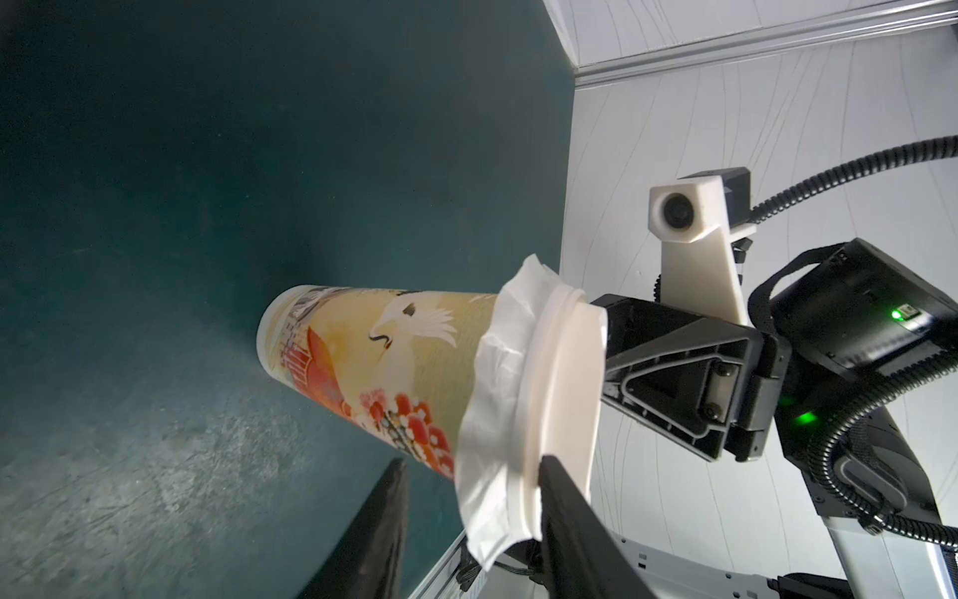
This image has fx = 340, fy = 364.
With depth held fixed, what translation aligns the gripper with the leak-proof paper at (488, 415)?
Right by 0.1 inches, up by 0.6 inches.

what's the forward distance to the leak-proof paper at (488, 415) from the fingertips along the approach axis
0.4 inches.

